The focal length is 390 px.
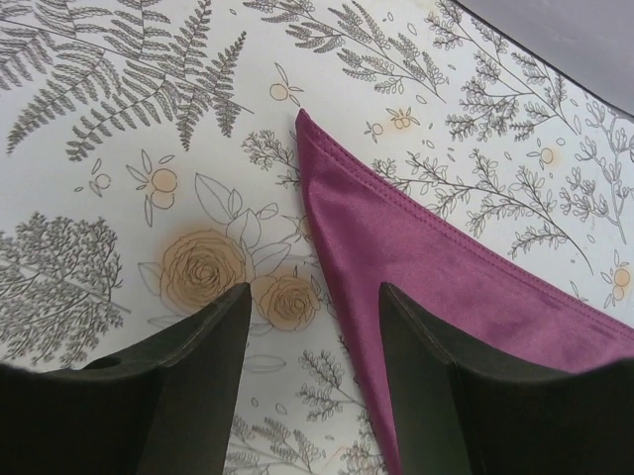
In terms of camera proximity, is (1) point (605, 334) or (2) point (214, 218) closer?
(2) point (214, 218)

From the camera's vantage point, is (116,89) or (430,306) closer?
(116,89)

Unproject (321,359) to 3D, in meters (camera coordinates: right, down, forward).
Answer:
(0.002, 0.057, 0.188)

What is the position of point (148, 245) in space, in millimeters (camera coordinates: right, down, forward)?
(-73, 2, 167)

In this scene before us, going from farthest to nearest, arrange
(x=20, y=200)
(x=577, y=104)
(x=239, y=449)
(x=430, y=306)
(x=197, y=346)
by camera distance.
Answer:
(x=577, y=104)
(x=430, y=306)
(x=239, y=449)
(x=20, y=200)
(x=197, y=346)

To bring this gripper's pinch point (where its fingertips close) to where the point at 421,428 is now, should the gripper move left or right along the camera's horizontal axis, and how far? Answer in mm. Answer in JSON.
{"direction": "right", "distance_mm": 25}

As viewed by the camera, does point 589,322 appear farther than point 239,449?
Yes

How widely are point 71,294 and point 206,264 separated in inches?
2.17

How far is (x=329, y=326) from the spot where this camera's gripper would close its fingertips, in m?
0.046

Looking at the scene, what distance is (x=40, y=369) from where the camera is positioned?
156 mm

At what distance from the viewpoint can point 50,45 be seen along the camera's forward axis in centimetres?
15.7

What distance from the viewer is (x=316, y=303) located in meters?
0.188

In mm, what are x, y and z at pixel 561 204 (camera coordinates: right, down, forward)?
(145, -22, 229)

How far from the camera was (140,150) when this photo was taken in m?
0.166

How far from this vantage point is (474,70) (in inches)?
8.35

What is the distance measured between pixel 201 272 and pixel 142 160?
0.055 meters

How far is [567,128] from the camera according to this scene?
230mm

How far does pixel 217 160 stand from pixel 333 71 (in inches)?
2.84

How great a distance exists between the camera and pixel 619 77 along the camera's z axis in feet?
0.773

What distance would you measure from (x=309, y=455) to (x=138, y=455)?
0.474 feet

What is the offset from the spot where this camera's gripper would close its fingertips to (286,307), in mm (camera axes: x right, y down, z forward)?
(-13, 12, 35)

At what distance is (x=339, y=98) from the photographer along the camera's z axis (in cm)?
19.1

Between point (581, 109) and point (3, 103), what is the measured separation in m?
0.297

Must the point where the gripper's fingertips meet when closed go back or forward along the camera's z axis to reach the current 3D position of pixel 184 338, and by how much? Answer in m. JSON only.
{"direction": "back", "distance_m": 0.060}

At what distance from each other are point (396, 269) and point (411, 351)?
102 mm

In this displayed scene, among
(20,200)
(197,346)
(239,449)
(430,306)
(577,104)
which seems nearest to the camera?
(197,346)

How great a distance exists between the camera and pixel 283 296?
183 mm
